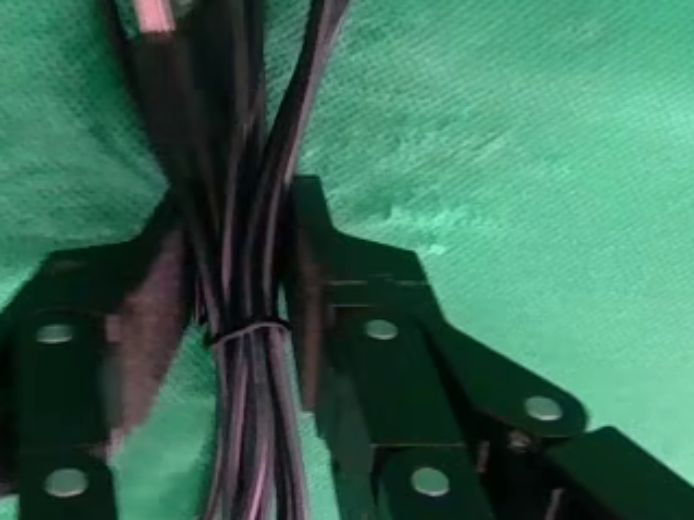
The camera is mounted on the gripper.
Operator: The spot at pixel (255, 490) and the spot at pixel (392, 362): which is further from the camera?
Robot: the spot at pixel (255, 490)
Operator: What distance separates the spot at pixel (486, 11) from the camera in cm?
Robot: 15.7 cm
Operator: How far is the spot at pixel (333, 114) from me, looking through this camera in cm?
Robot: 15.9 cm
Operator: Give me the range from the camera to the spot at pixel (201, 355). (Unit: cm)
Robot: 15.8 cm
Operator: Work out how far the spot at pixel (159, 140) is from the camera's viewpoint. (Unit: cm)
Robot: 14.3 cm
Operator: Report the depth value at the spot at pixel (242, 325). (Unit: cm)
Robot: 14.3 cm
Operator: I want to know how far the spot at pixel (201, 355) is from the spot at pixel (392, 362). (Unit: cm)
Robot: 5.9 cm
Operator: I want to know how far the spot at pixel (255, 490) is from the spot at pixel (333, 114). (Unit: cm)
Robot: 6.3 cm
